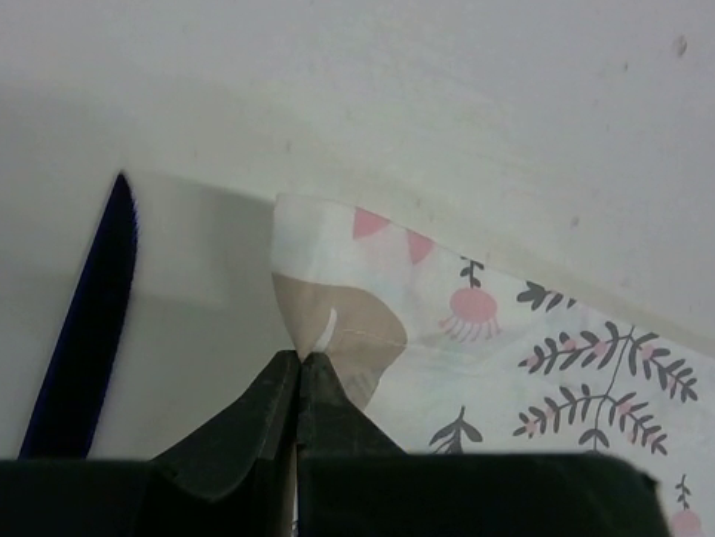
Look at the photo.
the point at [260, 282] distance from viewpoint	7.5 inches.
estimated depth of the point at [594, 404]	8.3 inches.
distance camera to the point at [592, 267]	8.9 inches.
distance camera to the point at [494, 163]	8.4 inches.
range to the point at [113, 22]	7.0 inches.
camera range to the point at [202, 381]	7.4 inches.
